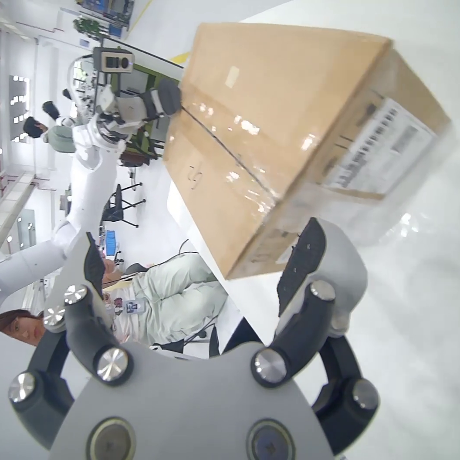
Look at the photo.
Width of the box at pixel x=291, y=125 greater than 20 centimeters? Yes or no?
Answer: yes
